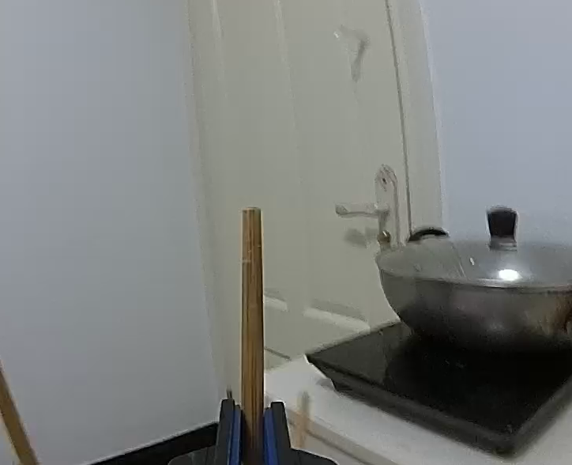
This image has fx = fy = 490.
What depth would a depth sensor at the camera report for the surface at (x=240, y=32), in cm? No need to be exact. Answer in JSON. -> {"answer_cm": 134}
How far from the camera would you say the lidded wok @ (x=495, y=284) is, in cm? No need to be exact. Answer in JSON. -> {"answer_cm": 42}
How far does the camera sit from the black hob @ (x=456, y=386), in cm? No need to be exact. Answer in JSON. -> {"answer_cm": 44}
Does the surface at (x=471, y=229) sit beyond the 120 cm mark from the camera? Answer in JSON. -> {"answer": false}
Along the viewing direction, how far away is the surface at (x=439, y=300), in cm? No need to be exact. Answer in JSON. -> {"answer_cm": 47}
